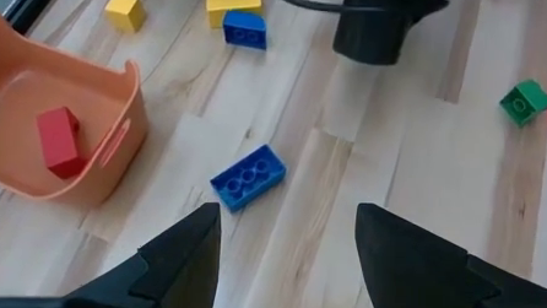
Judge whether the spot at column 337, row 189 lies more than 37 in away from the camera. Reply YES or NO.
NO
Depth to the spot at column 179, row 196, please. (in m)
about 0.377 m
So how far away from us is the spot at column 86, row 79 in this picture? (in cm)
about 40.2 cm
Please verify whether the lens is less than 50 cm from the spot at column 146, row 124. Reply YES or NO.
YES
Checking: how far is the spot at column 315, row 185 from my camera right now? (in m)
about 0.383 m
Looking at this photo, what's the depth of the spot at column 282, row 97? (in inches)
about 16.7 in
